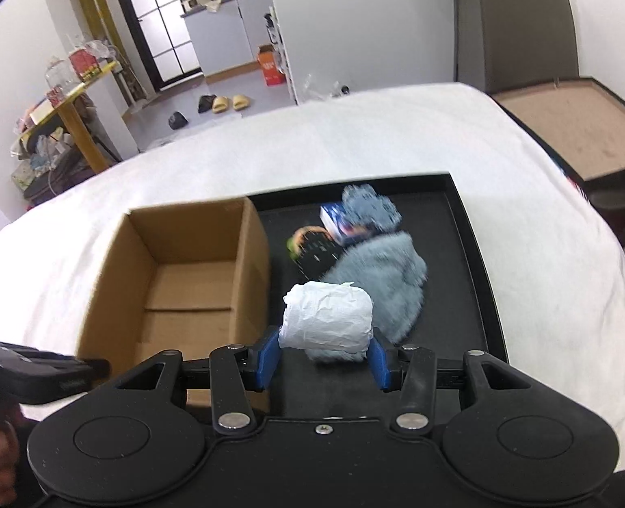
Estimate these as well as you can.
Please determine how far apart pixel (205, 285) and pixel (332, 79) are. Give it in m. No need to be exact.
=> Approximately 1.4 metres
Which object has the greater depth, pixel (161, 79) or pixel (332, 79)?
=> Pixel (161, 79)
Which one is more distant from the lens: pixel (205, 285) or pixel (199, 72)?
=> Pixel (199, 72)
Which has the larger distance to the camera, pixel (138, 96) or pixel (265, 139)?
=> Pixel (138, 96)
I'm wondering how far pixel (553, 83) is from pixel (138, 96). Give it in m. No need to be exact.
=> Approximately 3.4 metres
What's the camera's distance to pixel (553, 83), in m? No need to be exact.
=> Approximately 0.5 metres
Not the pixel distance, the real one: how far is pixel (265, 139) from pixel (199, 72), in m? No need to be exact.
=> Approximately 2.8 metres
